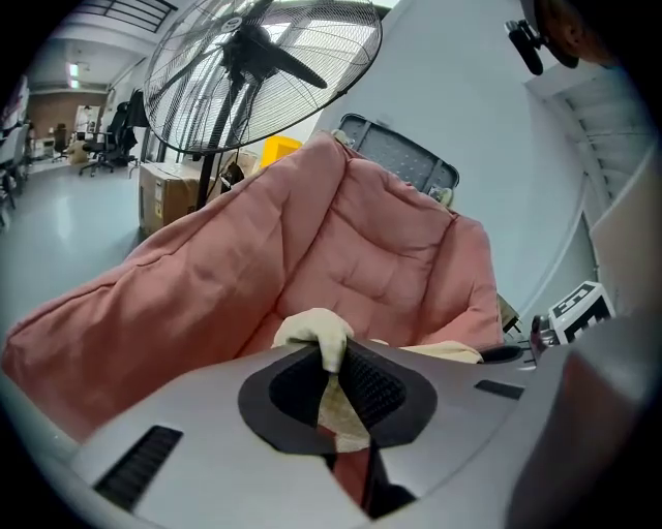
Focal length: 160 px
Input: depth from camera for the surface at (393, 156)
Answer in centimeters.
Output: About 66.2 cm
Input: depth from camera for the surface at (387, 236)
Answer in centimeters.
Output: About 41.2 cm
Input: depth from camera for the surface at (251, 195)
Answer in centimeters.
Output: About 24.4 cm
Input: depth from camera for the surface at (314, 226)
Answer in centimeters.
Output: About 36.9 cm
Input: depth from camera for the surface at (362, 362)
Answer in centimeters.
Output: About 7.7 cm
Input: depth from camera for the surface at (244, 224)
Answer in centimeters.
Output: About 22.0 cm
